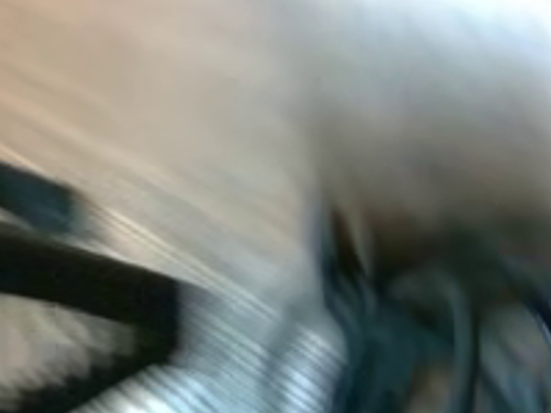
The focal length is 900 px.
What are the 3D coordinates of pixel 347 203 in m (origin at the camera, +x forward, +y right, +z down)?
(0.255, 0.018, 0.000)

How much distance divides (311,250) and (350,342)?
0.092 feet

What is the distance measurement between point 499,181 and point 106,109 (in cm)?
14.6

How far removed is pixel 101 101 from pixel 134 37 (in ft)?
0.09

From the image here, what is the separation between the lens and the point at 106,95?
0.32m

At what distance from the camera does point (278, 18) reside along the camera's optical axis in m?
0.27

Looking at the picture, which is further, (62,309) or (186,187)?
(186,187)

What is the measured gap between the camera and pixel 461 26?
9.32 inches

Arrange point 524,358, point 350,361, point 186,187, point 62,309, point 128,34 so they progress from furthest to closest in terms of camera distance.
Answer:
point 128,34
point 186,187
point 350,361
point 524,358
point 62,309

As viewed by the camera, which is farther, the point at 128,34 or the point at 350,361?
the point at 128,34

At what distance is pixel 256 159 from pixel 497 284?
0.08m

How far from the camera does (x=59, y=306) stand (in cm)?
15.7

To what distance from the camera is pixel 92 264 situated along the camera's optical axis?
0.530ft

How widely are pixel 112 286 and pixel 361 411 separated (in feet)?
0.35

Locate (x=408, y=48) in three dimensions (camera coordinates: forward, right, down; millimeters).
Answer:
(246, 31, -39)

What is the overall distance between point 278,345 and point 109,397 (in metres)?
0.11

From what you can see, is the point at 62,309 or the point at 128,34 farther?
the point at 128,34

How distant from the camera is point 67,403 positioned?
161 mm

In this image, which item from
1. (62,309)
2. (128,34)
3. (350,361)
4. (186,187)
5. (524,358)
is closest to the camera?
(62,309)

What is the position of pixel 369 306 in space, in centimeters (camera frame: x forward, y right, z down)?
(24.8, 2.3, 2.7)

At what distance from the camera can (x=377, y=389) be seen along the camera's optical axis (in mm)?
244

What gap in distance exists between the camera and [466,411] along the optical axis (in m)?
0.23

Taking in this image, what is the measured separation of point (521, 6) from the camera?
0.748 feet
